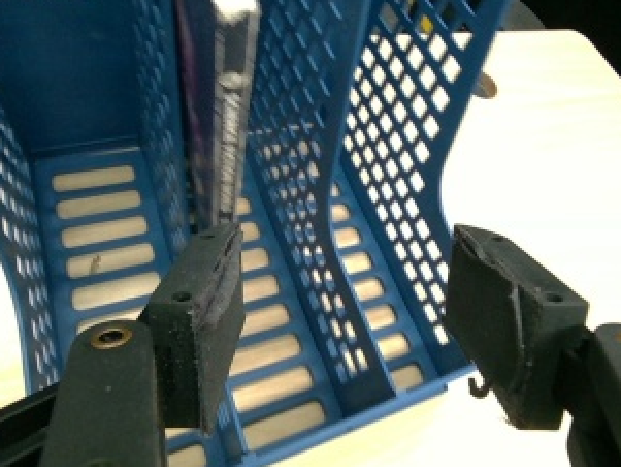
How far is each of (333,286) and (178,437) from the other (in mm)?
136

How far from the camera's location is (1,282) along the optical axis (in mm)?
299

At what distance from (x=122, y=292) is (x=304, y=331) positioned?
0.132 m

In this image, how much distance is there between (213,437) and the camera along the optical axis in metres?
0.283

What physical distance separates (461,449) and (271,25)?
31.8cm

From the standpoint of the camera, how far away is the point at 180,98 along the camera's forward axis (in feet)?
0.612

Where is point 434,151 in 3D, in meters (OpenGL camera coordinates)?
(0.081, 0.053, -0.294)

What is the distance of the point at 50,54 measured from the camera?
271 mm

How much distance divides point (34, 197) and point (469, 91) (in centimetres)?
29.3

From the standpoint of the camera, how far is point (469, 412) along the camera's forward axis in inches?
13.14

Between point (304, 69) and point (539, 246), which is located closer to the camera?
point (304, 69)

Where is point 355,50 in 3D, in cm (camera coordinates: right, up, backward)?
(2.1, 8.3, -20.3)

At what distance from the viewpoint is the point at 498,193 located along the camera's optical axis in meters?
0.451

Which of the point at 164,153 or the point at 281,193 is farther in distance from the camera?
the point at 281,193

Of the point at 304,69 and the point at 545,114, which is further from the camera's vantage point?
the point at 545,114

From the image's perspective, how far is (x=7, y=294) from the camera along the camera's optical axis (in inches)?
11.66

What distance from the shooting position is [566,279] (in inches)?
16.53

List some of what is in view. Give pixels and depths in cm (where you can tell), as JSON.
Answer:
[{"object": "rack", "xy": [89, 145], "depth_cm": 35.1}, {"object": "magazine", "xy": [223, 114]}]
